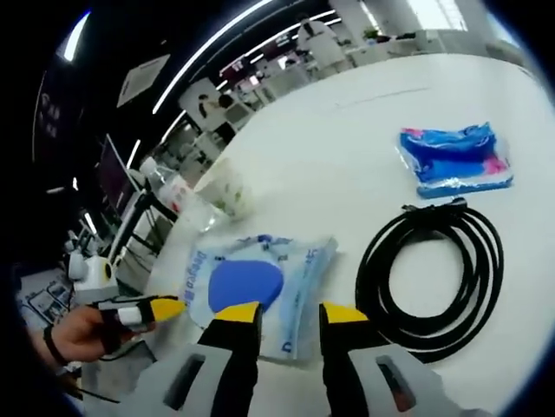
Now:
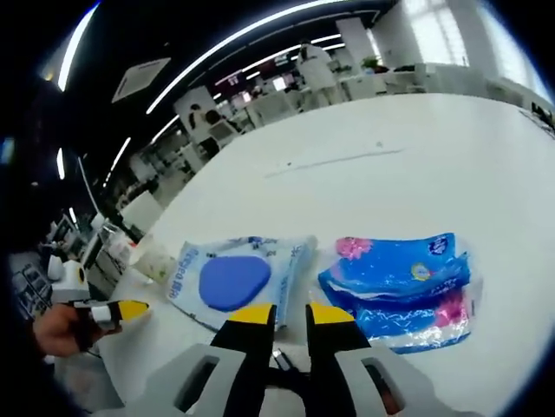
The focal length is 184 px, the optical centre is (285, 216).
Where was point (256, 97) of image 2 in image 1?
[261, 81]
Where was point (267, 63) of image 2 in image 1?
[269, 45]
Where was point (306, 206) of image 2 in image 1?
[365, 125]
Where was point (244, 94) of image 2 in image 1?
[250, 78]
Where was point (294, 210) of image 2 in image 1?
[356, 129]
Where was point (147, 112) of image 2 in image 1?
[154, 112]
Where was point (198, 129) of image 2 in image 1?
[211, 117]
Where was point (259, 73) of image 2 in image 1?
[263, 55]
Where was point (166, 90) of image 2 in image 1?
[170, 88]
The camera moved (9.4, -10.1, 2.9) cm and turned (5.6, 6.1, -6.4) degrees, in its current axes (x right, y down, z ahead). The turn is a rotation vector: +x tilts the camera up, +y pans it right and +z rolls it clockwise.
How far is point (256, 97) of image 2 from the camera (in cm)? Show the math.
In image 1: (261, 81)
Lens distortion: too large to triangulate
Estimated depth ≈ 286.4 cm
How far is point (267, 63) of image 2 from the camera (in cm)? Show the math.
In image 1: (269, 45)
Lens distortion: too large to triangulate
Estimated depth ≈ 231.8 cm
